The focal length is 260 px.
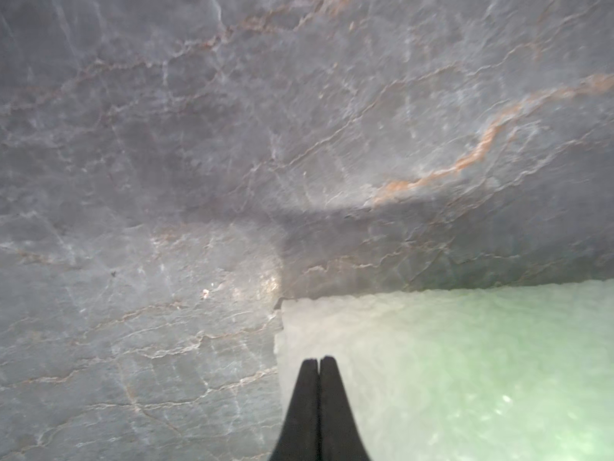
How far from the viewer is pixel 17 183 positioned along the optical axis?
136 millimetres

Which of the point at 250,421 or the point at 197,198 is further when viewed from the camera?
the point at 250,421

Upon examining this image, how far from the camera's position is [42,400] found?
17.1 centimetres

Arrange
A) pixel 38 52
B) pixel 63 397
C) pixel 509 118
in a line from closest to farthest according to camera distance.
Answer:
pixel 38 52, pixel 509 118, pixel 63 397

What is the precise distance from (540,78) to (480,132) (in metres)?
0.04

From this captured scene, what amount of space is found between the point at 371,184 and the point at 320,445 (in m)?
0.12

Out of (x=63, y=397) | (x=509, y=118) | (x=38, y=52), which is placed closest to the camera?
(x=38, y=52)

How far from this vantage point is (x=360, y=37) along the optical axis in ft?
0.44

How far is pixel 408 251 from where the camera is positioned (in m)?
0.17

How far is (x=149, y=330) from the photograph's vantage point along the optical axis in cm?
16.6

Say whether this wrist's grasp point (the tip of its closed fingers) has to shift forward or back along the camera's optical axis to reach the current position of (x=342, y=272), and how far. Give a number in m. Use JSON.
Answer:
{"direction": "forward", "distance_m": 0.073}

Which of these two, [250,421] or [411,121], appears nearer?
[411,121]

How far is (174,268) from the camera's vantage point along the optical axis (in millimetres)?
156

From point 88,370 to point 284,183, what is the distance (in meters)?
0.17

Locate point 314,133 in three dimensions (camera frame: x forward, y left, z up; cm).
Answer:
(14.3, -0.4, 5.1)

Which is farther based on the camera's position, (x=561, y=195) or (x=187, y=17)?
(x=561, y=195)

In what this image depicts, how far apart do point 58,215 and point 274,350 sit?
14.6 centimetres

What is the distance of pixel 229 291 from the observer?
164 mm

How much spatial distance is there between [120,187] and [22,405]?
15.6cm

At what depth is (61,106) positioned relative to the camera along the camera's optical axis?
129mm

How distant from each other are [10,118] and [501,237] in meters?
0.29

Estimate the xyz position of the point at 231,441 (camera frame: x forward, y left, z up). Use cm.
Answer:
(19.7, 5.7, -14.9)

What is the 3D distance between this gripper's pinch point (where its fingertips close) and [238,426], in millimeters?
141

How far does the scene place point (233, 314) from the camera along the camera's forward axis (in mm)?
169

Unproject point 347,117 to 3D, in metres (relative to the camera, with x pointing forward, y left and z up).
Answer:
(0.143, -0.023, 0.059)

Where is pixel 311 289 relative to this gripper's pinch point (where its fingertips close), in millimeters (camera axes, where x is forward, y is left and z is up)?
(73, -1, 13)

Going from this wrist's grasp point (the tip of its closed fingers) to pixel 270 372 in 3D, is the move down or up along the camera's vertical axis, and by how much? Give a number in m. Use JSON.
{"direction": "down", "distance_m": 0.045}
